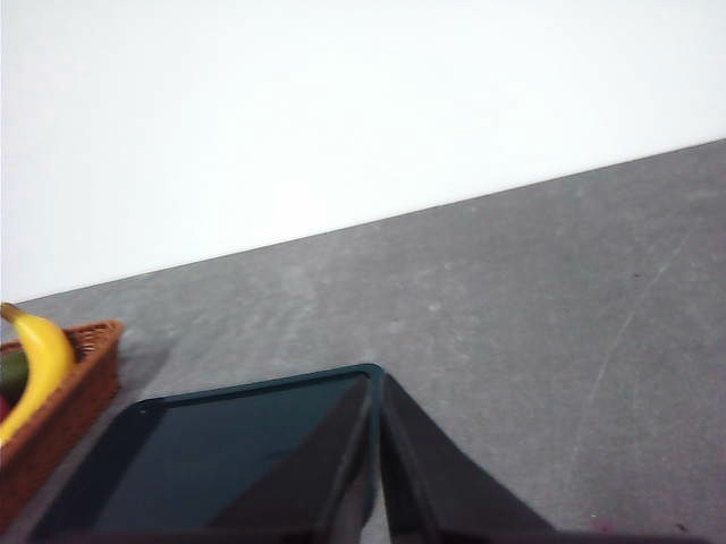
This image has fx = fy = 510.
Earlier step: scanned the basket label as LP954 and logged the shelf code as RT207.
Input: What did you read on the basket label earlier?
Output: The basket label read LP954.
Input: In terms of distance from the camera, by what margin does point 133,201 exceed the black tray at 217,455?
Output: about 38.0 cm
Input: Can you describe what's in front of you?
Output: A dark tray sits on a grey surface beside a brown basket holding a banana and other items, with a plain white background behind and dark gripper fingers in the foreground.
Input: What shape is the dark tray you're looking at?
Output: It is rectangular with rounded corners.
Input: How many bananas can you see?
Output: Just one.
